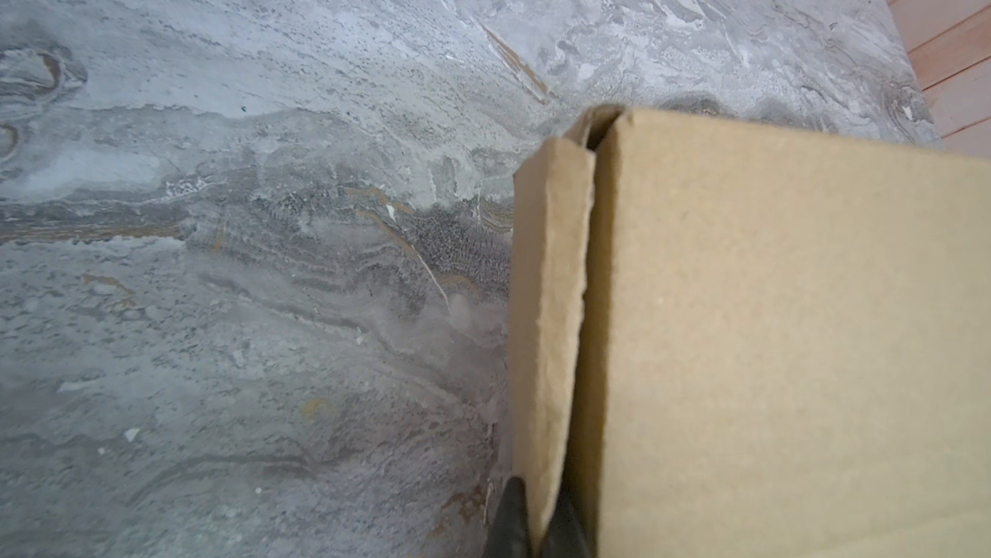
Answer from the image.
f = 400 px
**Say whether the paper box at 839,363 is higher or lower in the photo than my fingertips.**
Higher

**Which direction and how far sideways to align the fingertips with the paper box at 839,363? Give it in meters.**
Right by 0.073 m

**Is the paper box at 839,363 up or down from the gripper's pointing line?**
Up

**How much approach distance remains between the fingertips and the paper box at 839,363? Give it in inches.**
0.5 in

